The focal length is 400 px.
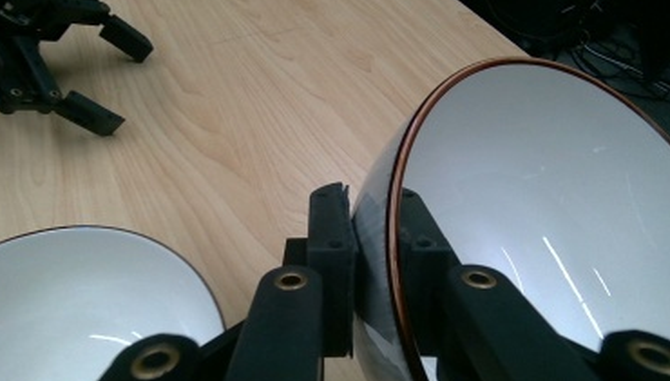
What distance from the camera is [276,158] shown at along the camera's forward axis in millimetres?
311

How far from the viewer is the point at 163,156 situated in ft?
0.984

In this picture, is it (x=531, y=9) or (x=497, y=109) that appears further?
(x=531, y=9)

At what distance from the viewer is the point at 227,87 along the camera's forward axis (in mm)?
353

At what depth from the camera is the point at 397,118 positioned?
354mm

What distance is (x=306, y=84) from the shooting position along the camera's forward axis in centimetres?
36.8

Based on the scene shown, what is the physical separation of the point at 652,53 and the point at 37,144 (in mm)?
2097

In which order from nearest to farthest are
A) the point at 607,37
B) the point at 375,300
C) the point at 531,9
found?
the point at 375,300
the point at 531,9
the point at 607,37

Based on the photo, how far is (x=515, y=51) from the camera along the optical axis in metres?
0.442

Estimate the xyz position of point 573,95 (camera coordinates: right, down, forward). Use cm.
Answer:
(8.2, -3.3, 13.5)

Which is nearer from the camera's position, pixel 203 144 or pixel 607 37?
pixel 203 144

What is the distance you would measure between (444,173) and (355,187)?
0.147m

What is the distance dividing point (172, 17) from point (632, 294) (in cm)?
44.4

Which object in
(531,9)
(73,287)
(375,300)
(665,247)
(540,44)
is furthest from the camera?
(540,44)

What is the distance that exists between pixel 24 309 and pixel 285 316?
0.559ft

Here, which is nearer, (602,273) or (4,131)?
(602,273)

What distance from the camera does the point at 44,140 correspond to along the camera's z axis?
29.7 centimetres

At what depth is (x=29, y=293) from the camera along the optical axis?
16.7cm

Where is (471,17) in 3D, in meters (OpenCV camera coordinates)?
(0.166, -0.210, 0.477)

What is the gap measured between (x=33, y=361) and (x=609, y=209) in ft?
0.840

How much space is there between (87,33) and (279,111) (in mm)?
215

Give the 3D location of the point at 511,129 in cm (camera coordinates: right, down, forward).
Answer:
(6.7, -2.3, 14.9)

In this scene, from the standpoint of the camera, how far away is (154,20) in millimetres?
403
